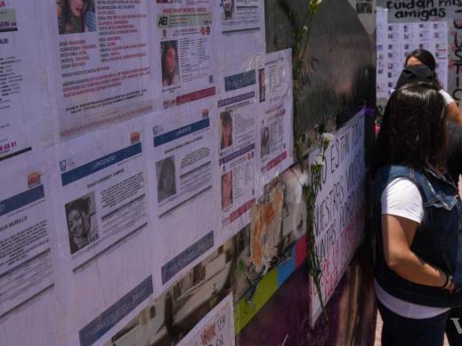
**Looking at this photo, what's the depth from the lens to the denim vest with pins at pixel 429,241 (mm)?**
2484 mm

